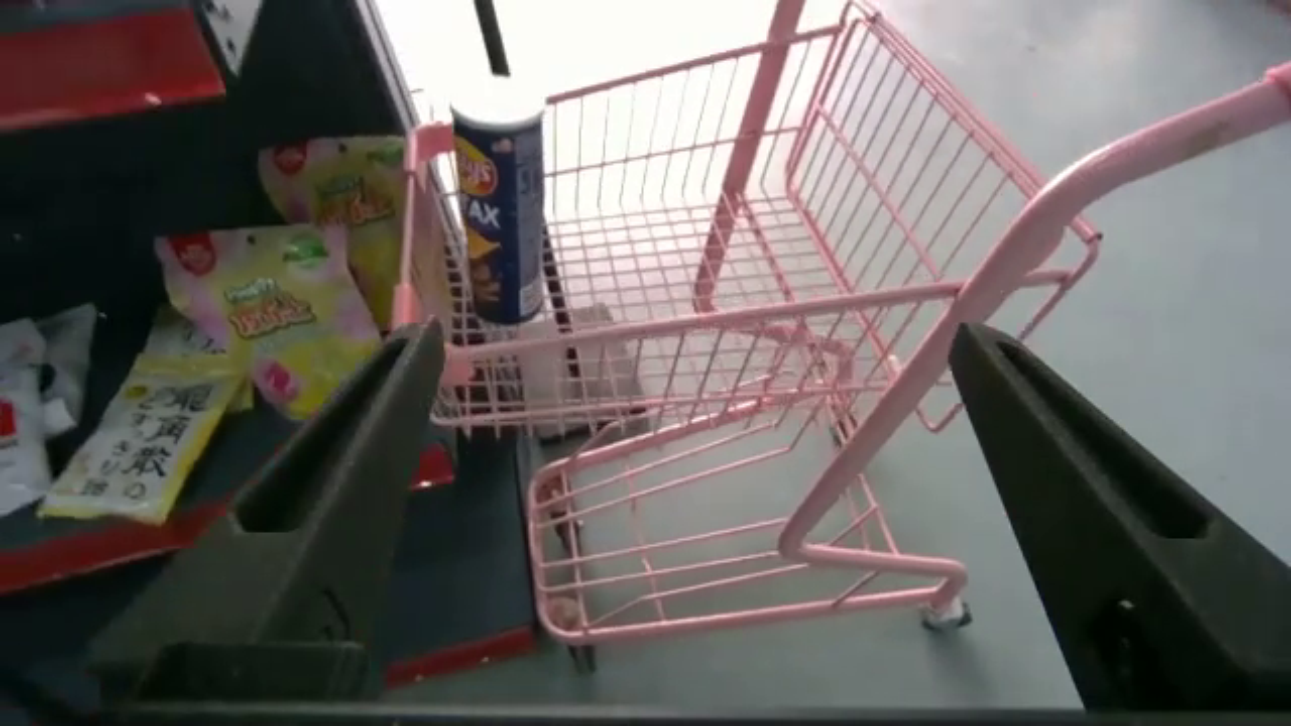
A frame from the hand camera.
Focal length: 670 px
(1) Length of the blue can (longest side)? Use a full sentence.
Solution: From one end to the other, the blue can is roughly 21.4 centimetres.
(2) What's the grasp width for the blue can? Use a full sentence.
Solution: The physical width of the blue can comes out to 6.5 centimetres.
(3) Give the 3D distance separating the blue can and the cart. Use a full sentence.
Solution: The blue can and the cart are 34.8 centimetres apart.
